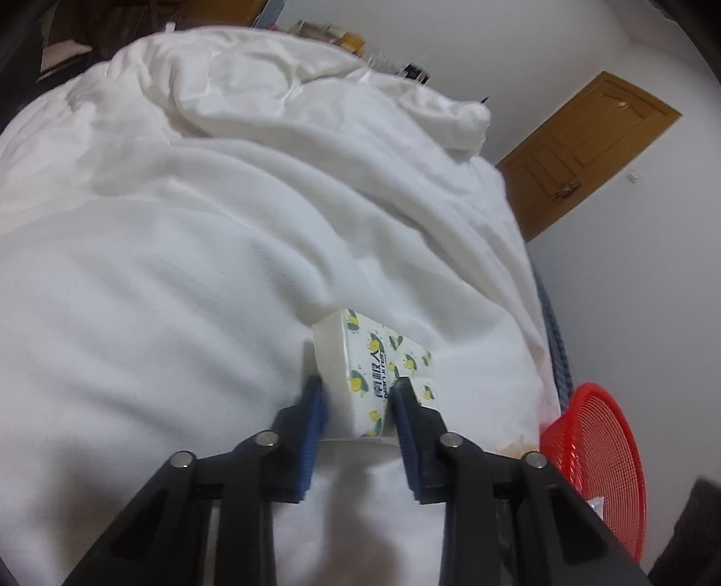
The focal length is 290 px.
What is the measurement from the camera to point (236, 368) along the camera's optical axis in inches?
3.60

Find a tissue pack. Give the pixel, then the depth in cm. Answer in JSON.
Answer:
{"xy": [362, 358], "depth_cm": 11.2}

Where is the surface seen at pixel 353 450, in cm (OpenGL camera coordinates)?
(-0.3, -7.3, -11.9)

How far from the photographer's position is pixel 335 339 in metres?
0.110

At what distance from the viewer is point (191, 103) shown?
0.753 feet

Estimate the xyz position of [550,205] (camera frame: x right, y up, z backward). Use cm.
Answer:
(132.6, 63.0, -161.9)

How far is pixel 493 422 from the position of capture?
0.151 m

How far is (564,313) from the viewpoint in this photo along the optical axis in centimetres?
132.1

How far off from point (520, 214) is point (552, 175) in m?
0.423

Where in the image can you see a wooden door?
(581,146)

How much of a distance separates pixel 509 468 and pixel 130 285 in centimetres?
13.0

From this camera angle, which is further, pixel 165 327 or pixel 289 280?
pixel 289 280

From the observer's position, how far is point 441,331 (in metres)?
0.197

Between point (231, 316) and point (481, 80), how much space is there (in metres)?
2.435

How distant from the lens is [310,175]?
186 millimetres

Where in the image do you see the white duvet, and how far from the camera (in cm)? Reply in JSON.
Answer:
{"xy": [175, 291], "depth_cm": 8.3}

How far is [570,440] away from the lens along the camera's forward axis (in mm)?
182

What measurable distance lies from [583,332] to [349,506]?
1.604 meters

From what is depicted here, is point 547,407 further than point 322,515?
Yes

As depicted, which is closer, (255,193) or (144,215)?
(144,215)
